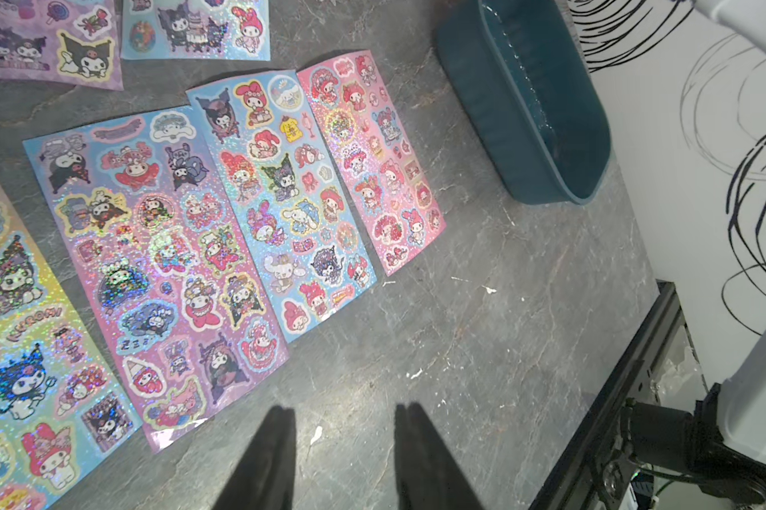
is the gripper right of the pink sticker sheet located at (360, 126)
Nope.
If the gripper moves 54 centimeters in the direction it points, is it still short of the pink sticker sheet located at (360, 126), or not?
Nope.
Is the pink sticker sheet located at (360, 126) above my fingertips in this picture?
Yep.
